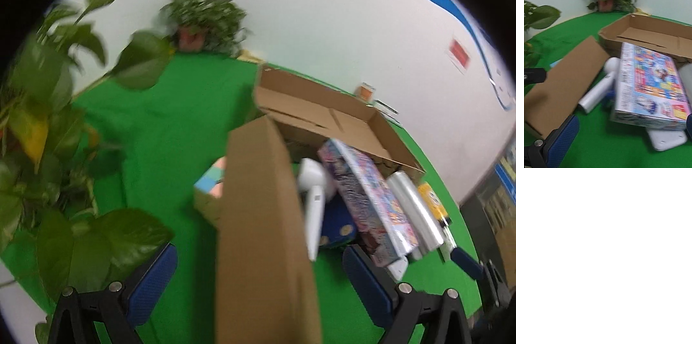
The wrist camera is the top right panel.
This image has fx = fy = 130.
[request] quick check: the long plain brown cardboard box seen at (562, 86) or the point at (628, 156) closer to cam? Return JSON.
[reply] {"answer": "point at (628, 156)"}
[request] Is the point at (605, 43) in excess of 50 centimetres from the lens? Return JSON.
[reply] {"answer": false}
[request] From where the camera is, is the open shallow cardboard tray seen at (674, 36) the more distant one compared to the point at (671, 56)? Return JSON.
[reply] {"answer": true}
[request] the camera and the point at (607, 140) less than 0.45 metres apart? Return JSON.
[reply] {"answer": true}
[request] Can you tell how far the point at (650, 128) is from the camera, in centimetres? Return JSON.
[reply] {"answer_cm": 21.9}
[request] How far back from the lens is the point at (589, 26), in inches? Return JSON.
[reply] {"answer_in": 29.6}
